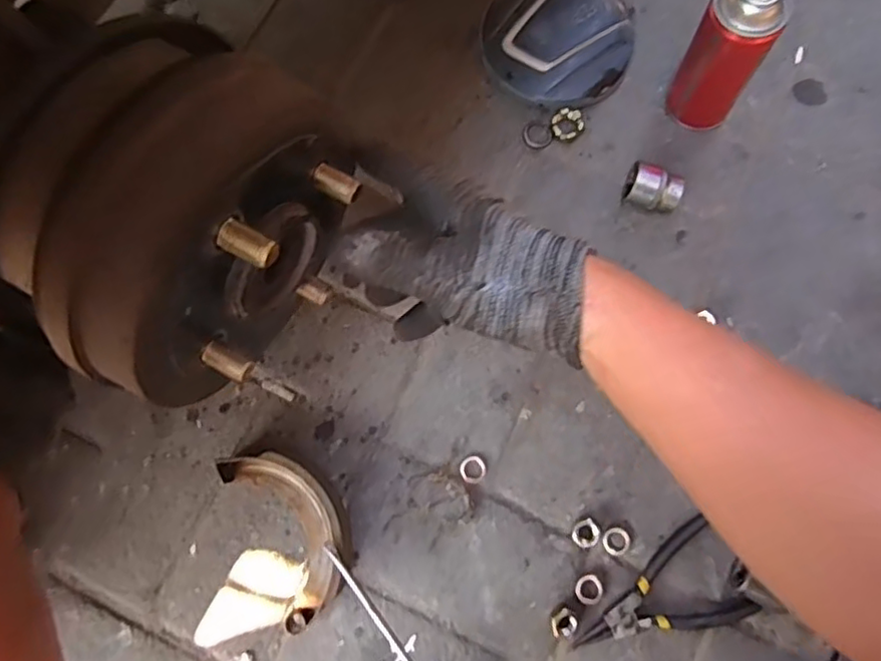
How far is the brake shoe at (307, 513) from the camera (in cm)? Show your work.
Edge pixels: (226, 458), (299, 632)
True span parallel to the image plane ≈ 14.7 cm
Span in the image = √((299 − 226)² + (632 − 458)²) = 189 px
Focal length ≈ 640 px
Distance = focal length × true span ÷ span in the image = 640 × 14.7 ÷ 189 = 49.8 cm
